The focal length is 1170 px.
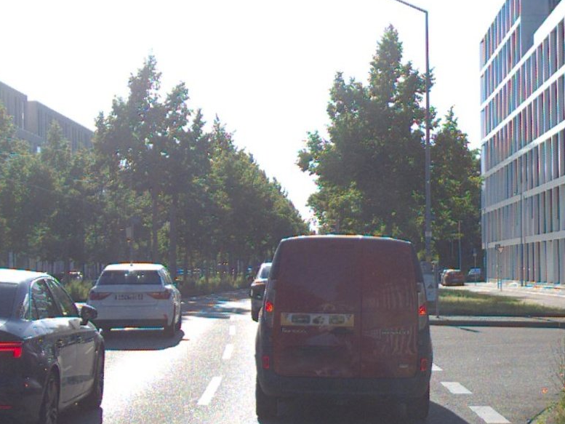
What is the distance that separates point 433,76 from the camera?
54.1 m

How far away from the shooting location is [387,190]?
51822 mm

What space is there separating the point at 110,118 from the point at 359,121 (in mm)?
12118

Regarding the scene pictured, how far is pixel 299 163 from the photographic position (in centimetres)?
5582

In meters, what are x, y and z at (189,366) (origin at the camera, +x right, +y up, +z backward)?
(-1.35, -2.16, -17.32)

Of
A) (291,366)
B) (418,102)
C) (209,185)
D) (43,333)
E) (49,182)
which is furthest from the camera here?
(49,182)

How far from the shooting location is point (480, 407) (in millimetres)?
12734

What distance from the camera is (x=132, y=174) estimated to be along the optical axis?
55830mm

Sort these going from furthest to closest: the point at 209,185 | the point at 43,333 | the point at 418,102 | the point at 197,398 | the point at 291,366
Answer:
the point at 209,185 > the point at 418,102 > the point at 197,398 > the point at 291,366 > the point at 43,333

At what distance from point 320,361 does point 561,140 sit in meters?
69.0

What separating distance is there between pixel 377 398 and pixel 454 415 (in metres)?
1.51

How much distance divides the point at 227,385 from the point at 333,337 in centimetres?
409

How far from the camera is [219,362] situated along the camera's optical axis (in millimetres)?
18030

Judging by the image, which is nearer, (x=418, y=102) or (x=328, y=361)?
(x=328, y=361)

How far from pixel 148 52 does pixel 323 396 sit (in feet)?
154

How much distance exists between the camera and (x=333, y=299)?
1093 cm

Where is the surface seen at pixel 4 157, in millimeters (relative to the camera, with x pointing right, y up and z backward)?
(-15037, 2796, -65648)

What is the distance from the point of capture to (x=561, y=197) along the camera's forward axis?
253 feet

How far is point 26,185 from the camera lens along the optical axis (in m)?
74.8

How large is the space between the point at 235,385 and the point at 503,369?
4.55m

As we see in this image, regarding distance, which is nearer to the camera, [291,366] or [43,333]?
[43,333]

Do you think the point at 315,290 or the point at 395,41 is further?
the point at 395,41

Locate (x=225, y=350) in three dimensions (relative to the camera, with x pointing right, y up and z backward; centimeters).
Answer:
(-96, -227, -2020)
